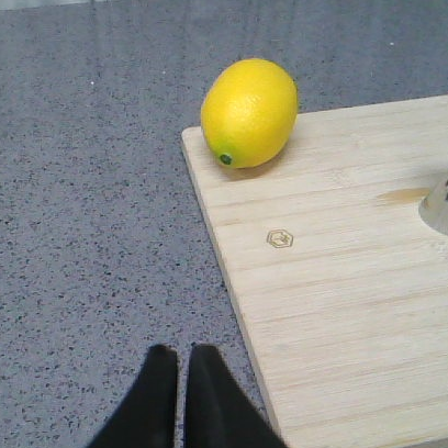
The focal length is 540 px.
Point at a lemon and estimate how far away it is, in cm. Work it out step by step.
Position in the image: (250, 104)
Endpoints: (249, 59), (249, 166)
Span in pixels = 166 - 59 = 107 px
Real span ≈ 7.5 cm
Distance = focal length · real span / span in pixels = 540 · 7.5 / 107 = 37.9 cm
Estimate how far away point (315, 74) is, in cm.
53.7
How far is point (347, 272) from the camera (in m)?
0.33
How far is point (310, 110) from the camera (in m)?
0.49
